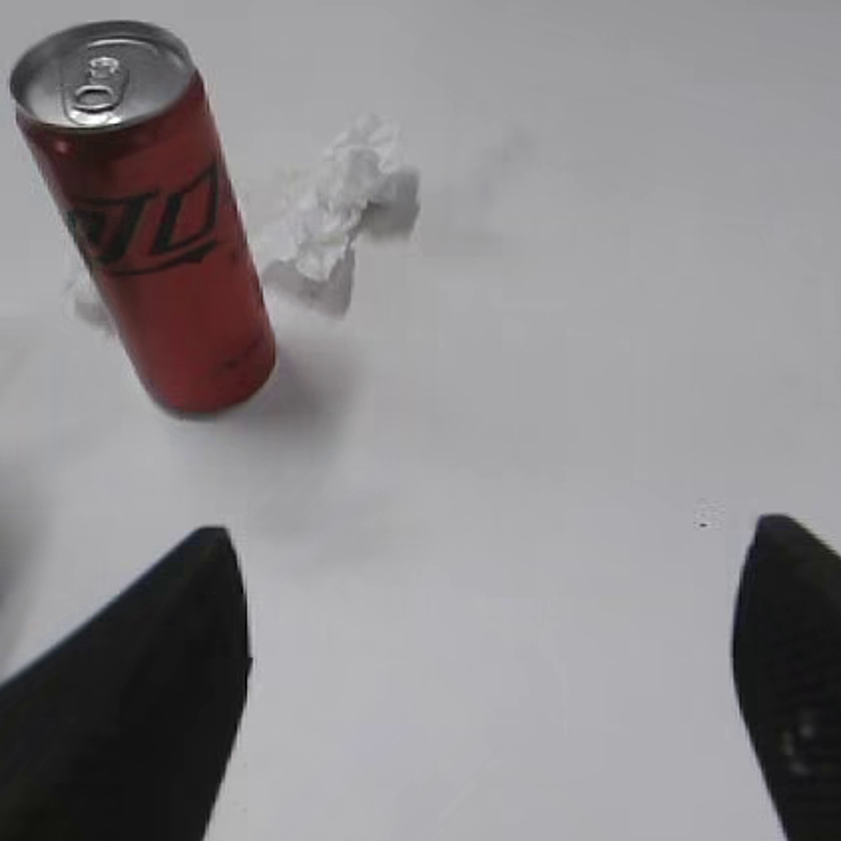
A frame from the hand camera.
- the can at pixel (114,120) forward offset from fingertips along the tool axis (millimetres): 190
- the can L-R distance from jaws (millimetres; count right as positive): -105
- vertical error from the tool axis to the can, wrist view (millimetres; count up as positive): 29
